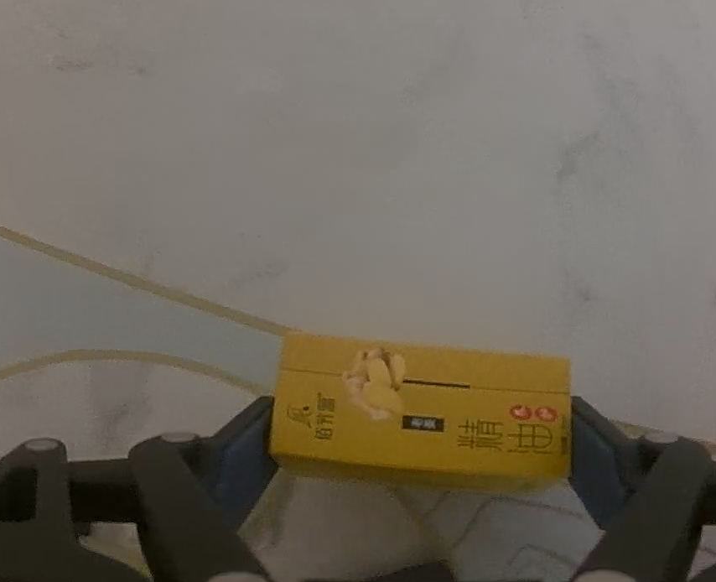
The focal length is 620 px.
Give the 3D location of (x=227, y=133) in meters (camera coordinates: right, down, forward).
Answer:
(-0.051, -0.060, 0.232)

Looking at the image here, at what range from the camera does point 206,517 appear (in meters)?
0.074

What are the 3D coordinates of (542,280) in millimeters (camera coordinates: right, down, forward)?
(61, -3, 201)

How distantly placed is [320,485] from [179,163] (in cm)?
12.9

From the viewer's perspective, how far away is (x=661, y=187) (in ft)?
0.699

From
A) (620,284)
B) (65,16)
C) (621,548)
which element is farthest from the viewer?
(65,16)

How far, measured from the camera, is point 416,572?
167 millimetres

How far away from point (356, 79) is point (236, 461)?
6.81 inches

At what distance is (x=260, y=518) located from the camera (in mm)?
175

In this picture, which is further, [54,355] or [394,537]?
[54,355]

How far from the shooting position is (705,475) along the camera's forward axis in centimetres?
7.8

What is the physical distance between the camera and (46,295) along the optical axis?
8.23 inches

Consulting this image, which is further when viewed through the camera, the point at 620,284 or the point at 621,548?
the point at 620,284

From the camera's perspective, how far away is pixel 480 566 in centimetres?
16.6

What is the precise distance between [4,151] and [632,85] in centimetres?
27.2

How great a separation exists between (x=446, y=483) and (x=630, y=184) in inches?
5.60

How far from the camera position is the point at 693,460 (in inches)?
3.26

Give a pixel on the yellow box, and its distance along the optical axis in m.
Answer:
[423, 419], 0.126 m
